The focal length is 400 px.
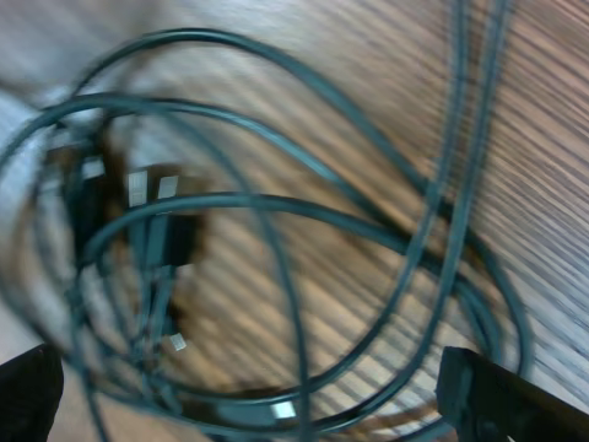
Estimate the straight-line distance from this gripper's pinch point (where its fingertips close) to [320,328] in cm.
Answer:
4.5

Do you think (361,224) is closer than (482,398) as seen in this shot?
No

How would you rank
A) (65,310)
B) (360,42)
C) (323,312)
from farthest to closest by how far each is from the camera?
(65,310), (323,312), (360,42)

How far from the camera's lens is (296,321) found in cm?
13.7

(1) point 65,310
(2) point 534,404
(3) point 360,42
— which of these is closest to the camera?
(2) point 534,404

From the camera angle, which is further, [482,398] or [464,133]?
[464,133]

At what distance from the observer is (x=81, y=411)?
178 millimetres

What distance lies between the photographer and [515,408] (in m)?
0.075

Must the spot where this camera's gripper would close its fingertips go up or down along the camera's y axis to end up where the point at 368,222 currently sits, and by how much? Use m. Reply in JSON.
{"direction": "up", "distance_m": 0.034}

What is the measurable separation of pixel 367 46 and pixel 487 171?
1.82 inches

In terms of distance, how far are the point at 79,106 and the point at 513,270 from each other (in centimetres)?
14.7

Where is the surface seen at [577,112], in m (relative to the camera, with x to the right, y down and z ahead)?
(0.068, -0.026, 0.103)

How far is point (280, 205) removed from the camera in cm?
12.6

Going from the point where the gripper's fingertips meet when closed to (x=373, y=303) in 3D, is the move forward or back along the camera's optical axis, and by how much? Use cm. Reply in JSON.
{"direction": "forward", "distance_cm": 3.5}

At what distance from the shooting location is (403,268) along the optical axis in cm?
12.3

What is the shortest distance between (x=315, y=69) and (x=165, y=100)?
49mm

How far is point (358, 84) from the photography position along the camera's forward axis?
11.1 cm

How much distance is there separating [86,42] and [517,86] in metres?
0.128

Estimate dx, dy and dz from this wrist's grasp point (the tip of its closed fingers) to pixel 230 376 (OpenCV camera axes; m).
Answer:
(-0.015, 0.025, 0.056)

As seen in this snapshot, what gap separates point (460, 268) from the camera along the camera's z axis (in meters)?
0.120

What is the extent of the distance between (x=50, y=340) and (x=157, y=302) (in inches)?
2.58

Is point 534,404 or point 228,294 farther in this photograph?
point 228,294

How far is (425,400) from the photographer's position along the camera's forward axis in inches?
5.31

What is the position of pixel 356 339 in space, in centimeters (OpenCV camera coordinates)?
(2.0, 3.9, 13.4)

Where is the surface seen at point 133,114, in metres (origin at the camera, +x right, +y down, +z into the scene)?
(-0.054, -0.036, 0.128)

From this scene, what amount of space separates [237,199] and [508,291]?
0.277ft

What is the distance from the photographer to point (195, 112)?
0.123 metres
